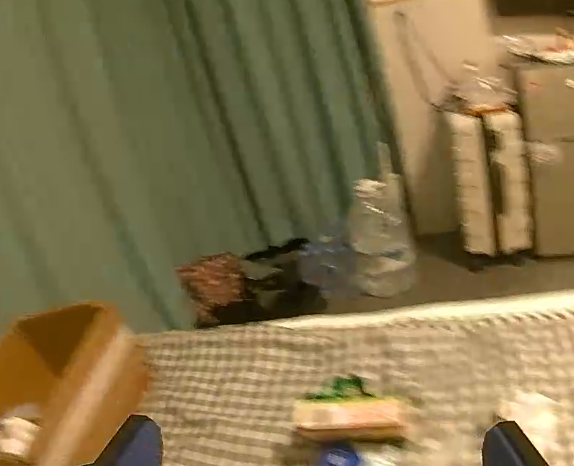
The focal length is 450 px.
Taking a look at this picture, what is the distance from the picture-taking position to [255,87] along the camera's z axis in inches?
84.42

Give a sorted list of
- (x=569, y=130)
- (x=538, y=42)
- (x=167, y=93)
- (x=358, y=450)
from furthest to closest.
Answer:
(x=167, y=93), (x=538, y=42), (x=569, y=130), (x=358, y=450)

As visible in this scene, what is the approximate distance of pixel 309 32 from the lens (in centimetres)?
196.1

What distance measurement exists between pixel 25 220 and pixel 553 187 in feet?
6.024

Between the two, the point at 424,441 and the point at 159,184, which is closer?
the point at 424,441

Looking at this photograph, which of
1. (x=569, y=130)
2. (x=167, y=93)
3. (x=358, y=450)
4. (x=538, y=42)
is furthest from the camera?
(x=167, y=93)

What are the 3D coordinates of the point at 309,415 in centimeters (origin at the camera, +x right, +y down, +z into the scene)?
(2.0, 17.2, 39.3)

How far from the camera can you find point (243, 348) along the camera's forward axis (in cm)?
60.2

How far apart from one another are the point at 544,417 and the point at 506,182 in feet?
4.567

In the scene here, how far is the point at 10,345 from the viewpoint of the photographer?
1.950ft

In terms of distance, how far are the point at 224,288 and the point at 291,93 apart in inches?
39.07

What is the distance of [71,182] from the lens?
1.344 metres

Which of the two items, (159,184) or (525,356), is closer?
(525,356)

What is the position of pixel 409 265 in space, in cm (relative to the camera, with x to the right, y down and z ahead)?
(48.6, 12.3, 172.4)

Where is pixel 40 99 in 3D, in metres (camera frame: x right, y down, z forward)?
(-0.804, -0.458, 1.242)

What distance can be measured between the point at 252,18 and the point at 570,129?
1.515m

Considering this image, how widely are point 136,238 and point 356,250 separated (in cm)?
84.7

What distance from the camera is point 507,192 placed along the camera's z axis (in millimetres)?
1557

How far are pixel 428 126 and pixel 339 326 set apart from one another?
1.599 m

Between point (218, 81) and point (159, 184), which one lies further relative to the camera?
point (218, 81)

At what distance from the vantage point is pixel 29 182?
1.186 metres

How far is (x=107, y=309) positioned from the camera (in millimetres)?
553

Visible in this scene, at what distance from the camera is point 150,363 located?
24.64 inches
